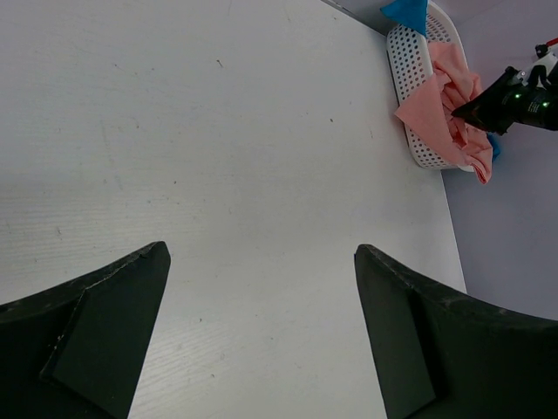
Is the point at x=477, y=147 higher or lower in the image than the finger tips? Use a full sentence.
The point at x=477, y=147 is higher in the image.
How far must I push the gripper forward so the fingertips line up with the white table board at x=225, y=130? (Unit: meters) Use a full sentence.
The forward distance from the fingertips along the gripper's axis to the white table board is 0.241 m.
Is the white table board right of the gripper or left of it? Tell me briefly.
The white table board lies to the gripper's left.
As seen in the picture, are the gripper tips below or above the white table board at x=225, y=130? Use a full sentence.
The gripper tips appear below the white table board at x=225, y=130 in the picture.
